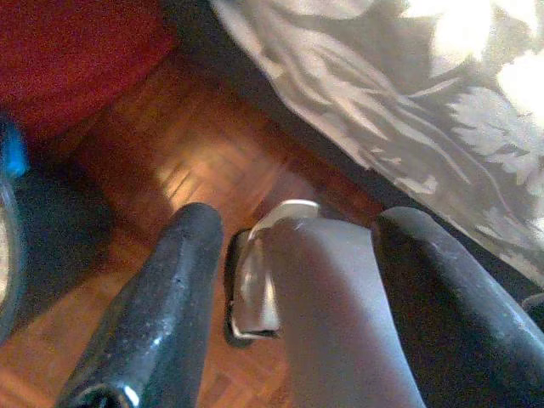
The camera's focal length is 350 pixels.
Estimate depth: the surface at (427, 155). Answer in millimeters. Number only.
306

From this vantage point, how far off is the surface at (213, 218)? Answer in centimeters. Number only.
9.5

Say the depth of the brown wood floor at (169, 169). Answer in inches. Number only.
22.9

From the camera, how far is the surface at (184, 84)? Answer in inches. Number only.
22.6

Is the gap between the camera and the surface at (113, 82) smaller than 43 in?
yes

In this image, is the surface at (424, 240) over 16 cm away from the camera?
no

